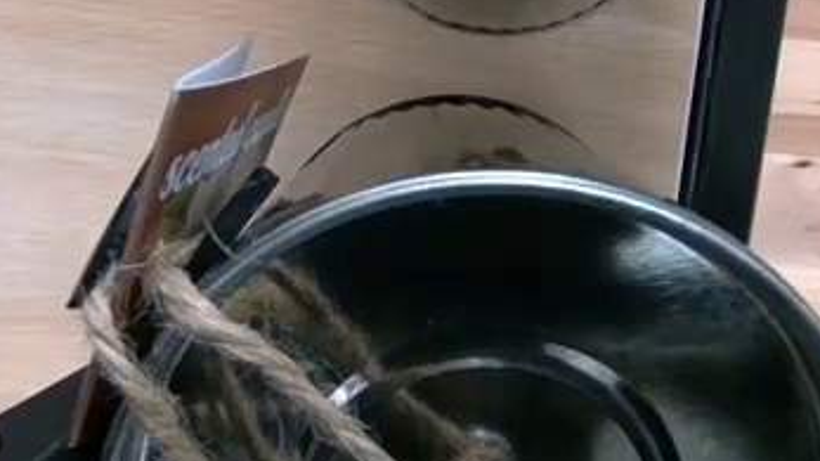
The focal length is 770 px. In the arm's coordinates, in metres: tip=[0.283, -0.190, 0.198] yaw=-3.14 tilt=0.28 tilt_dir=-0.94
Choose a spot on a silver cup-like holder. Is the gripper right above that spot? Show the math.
Silver cup-like holder: pixel (582, 384)
Where the gripper would land: (481, 354)
Gap right in the image ≈ 0.012 m
Gap up in the image ≈ 0.007 m, ignoring height (the point only appears below the landing spot because of the viewpoint)
Image right, in the arm's axes = (cos(yaw), sin(yaw)) = (cos(-3.14), sin(-3.14)) = (-1.000, -0.002)
Image up, in the arm's axes = (-sin(yaw), cos(yaw)) = (0.002, -1.000)
Move = gap right × image right + gap up × image up = 0.012 × (-1.000, -0.002) + 0.007 × (0.002, -1.000) = (-0.012, -0.007) m
New position = tip + move = (0.283, -0.190) + (-0.012, -0.007) = (0.271, -0.197) m
Length of the move = √((-0.012)² + (-0.007)²) = 0.014 m
Lined up (within 0.02 m)? 0.014 < 0.02, so yes
